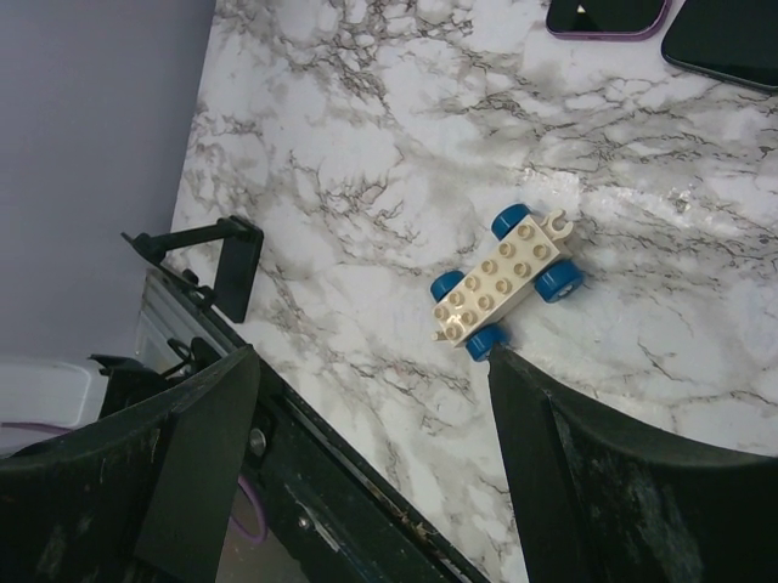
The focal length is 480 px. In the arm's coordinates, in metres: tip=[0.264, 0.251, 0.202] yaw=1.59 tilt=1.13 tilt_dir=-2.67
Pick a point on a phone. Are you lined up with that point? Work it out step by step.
Phone: at (574, 18)
Where the gripper would land if lowered vertically: (593, 342)
Gap right in the picture ≈ 0.005 m (as if seen from straight overhead; perspective puts the point's pixel left of the landing spot)
Gap up in the picture ≈ 0.196 m
Picture right, in the arm's axes = (cos(yaw), sin(yaw)) = (cos(1.59), sin(1.59)) = (-0.019, 1.000)
Picture up, in the arm's axes = (-sin(yaw), cos(yaw)) = (-1.000, -0.019)
Move = gap right × picture right + gap up × picture up = 0.005 × (-0.019, 1.000) + 0.196 × (-1.000, -0.019) = (-0.196, 0.001) m
New position = tip + move = (0.264, 0.251) + (-0.196, 0.001) = (0.068, 0.252) m
Length of the move = √((-0.196)² + 0.001²) = 0.196 m
Lined up (within 0.02 m)? 0.196 ≥ 0.02, so no
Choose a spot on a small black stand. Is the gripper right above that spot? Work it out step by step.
Small black stand: at (238, 260)
Where the gripper would land if lowered vertically: (593, 342)
Gap right in the picture ≈ -0.388 m
Gap up in the picture ≈ 0.093 m
Picture right, in the arm's axes = (cos(yaw), sin(yaw)) = (cos(1.59), sin(1.59)) = (-0.019, 1.000)
Picture up, in the arm's axes = (-sin(yaw), cos(yaw)) = (-1.000, -0.019)
Move = gap right × picture right + gap up × picture up = -0.388 × (-0.019, 1.000) + 0.093 × (-1.000, -0.019) = (-0.086, -0.390) m
New position = tip + move = (0.264, 0.251) + (-0.086, -0.390) = (0.178, -0.139) m
Length of the move = √((-0.086)² + (-0.390)²) = 0.399 m
Lined up (within 0.02 m)? 0.399 ≥ 0.02, so no
